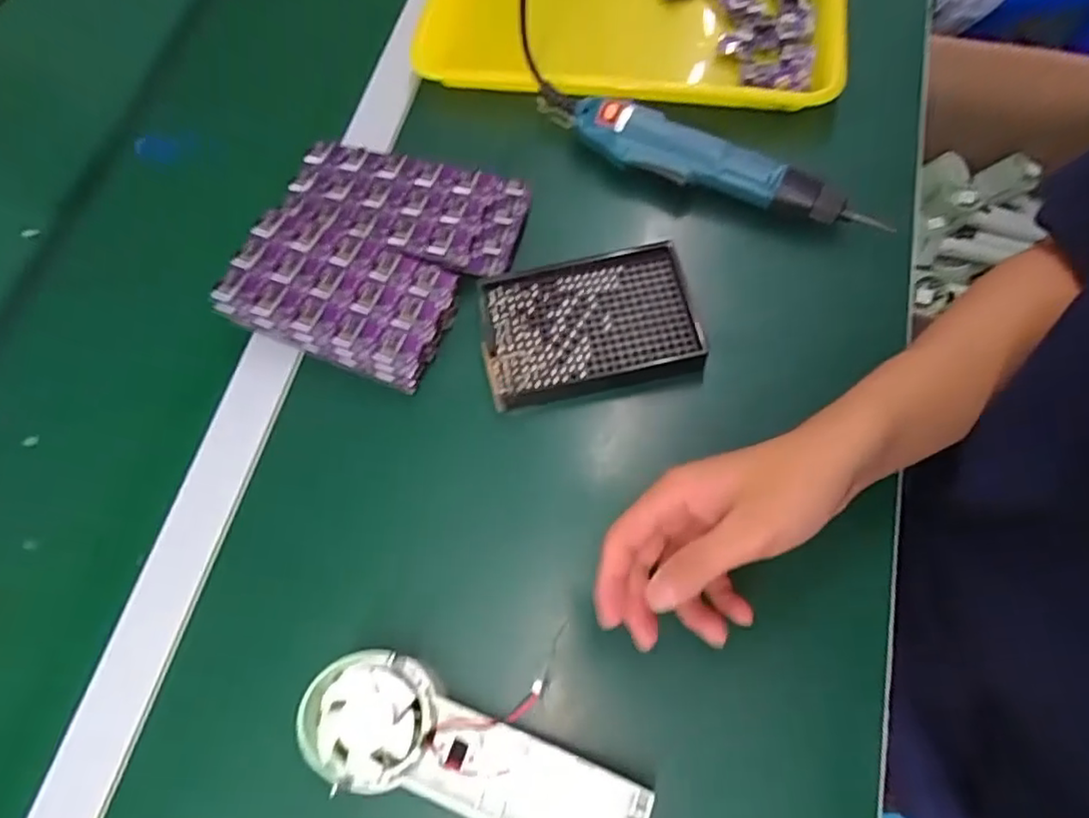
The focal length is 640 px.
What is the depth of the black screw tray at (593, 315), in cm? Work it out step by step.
Edge pixels: (482, 352), (692, 305)
Actual size across the view ~ 14.4 cm
Size in pixels = sqrt((692 - 482)**2 + (352 - 305)**2) = 215 px
Distance from the camera = focal length * actual size / size in pixels = 640 * 14.4 / 215 = 42.9 cm
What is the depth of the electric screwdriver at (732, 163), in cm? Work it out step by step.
Edge pixels: (539, 109), (888, 226)
Actual size across the view ~ 26.7 cm
Size in pixels = sqrt((888 - 539)**2 + (226 - 109)**2) = 368 px
Distance from the camera = focal length * actual size / size in pixels = 640 * 26.7 / 368 = 46.4 cm
